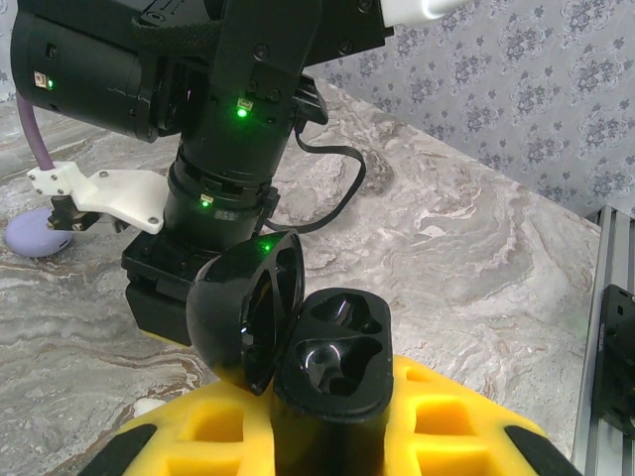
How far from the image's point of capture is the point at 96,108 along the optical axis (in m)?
0.182

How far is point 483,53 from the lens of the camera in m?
0.627

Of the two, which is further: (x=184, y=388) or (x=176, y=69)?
(x=184, y=388)

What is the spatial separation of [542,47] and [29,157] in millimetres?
699

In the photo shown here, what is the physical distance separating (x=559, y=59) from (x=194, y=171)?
60.5 centimetres

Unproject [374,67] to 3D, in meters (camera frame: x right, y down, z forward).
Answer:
(0.100, -0.326, 0.740)

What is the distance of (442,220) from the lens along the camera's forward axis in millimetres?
508

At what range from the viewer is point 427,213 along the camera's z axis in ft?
1.677

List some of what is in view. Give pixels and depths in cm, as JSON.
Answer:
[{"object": "charging case", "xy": [332, 372], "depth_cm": 7.3}]

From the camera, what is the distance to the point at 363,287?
1.315ft

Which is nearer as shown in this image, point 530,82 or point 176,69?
point 176,69

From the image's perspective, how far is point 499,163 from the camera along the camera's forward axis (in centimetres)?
70.1

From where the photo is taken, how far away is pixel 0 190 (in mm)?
379

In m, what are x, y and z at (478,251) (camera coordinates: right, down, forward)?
(0.194, 0.016, 0.482)

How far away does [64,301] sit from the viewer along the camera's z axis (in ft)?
1.039

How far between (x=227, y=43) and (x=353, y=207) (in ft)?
1.132

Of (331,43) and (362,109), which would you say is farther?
(362,109)

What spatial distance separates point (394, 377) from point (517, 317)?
40.1cm
